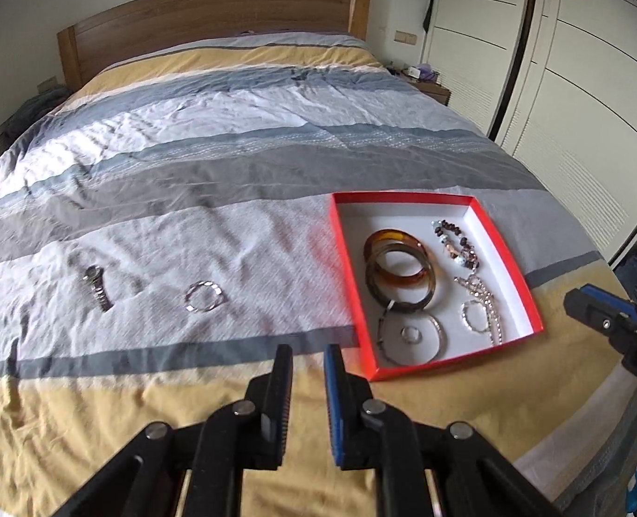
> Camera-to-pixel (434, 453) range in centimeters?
6.0 centimeters
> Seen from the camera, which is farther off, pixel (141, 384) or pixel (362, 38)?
Pixel (362, 38)
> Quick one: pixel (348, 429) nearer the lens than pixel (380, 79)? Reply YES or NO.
YES
